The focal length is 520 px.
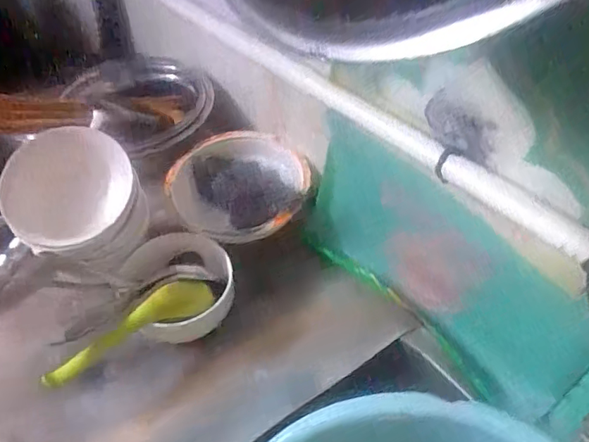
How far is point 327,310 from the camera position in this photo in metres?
0.51

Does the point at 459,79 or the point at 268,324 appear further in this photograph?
the point at 268,324

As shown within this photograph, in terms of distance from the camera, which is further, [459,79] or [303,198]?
[303,198]

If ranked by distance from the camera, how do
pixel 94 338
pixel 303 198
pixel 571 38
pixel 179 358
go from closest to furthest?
pixel 571 38 < pixel 94 338 < pixel 179 358 < pixel 303 198

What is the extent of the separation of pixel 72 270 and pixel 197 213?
15.4 centimetres

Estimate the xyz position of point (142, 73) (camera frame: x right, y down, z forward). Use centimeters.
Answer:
(-18.5, -18.0, 63.4)

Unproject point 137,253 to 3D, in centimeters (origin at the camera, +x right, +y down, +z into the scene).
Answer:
(-14.4, 3.0, 47.6)

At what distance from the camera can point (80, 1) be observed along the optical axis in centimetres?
60.9

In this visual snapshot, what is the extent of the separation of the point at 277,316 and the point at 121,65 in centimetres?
37.8

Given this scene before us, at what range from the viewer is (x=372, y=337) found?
491 millimetres

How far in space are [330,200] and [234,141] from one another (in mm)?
135

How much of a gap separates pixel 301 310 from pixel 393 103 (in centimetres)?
21.8

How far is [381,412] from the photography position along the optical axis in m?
0.40

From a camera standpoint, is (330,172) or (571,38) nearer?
(571,38)

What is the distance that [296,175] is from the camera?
573 millimetres

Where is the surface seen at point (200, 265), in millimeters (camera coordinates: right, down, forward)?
(-87, 42, 483)

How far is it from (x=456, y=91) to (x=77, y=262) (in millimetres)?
335

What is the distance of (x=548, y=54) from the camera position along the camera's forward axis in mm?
302

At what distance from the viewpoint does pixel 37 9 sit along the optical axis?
54.7 centimetres

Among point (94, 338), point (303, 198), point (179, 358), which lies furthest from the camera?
point (303, 198)

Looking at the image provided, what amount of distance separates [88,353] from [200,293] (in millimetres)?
105

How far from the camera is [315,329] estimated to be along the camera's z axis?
1.652 feet

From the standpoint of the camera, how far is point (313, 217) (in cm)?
54.1
